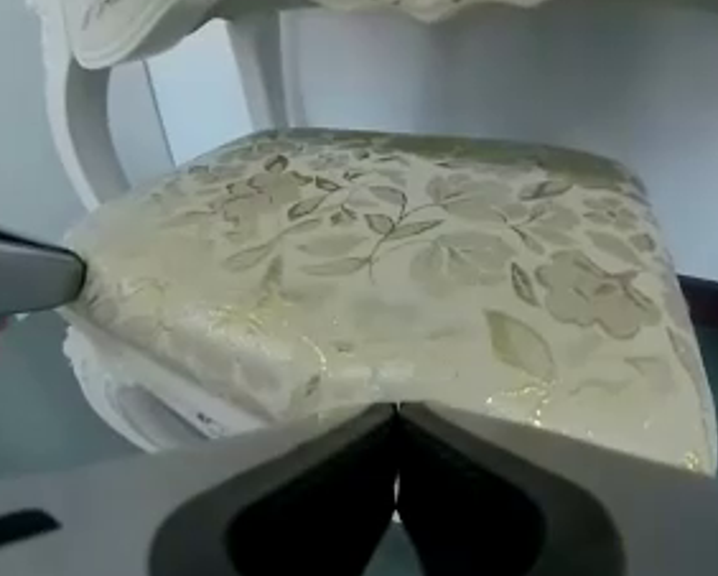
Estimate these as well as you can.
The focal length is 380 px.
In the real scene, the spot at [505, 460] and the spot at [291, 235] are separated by 12 cm, point to point.
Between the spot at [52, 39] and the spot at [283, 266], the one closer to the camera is the spot at [283, 266].
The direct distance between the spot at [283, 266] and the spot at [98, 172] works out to 44 cm.
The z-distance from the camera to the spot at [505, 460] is 8 cm.
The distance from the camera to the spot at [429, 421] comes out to 10 cm.
